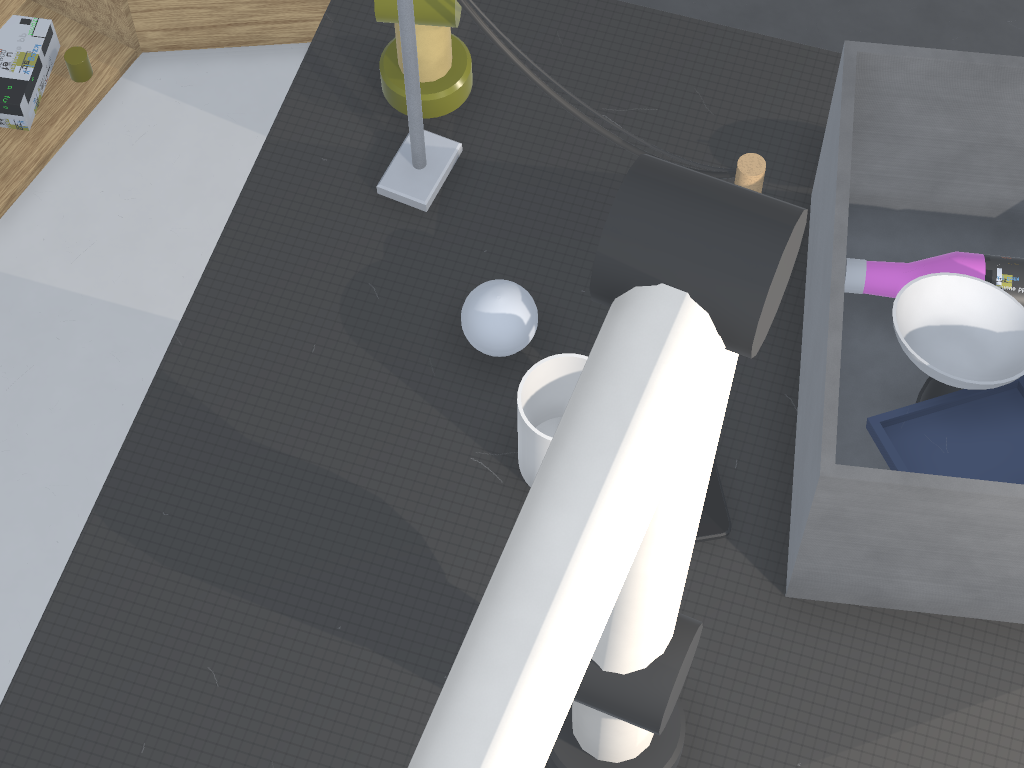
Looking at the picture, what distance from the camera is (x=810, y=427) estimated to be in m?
1.512

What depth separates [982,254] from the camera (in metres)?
1.677

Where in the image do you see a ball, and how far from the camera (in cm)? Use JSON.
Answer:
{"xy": [499, 318], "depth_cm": 164.0}

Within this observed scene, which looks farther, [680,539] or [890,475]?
[890,475]

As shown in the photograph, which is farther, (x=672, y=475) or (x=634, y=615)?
(x=634, y=615)

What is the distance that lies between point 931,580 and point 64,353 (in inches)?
60.39

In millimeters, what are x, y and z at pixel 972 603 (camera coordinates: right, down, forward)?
(367, 175, 1544)

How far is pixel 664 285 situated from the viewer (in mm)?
1005

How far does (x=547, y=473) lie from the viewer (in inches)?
39.62

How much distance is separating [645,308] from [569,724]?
0.573 m

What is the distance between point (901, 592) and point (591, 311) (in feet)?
1.228

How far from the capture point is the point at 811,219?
174.0cm

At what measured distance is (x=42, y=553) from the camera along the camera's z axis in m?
2.553

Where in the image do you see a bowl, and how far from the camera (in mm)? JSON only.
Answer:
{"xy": [961, 330], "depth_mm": 1637}

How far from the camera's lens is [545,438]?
1.534 meters

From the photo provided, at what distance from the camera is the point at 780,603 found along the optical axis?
157.7 centimetres

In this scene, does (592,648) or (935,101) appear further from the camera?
(935,101)

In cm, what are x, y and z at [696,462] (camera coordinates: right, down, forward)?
(10.9, 4.6, 114.1)

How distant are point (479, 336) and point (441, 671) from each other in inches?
11.40
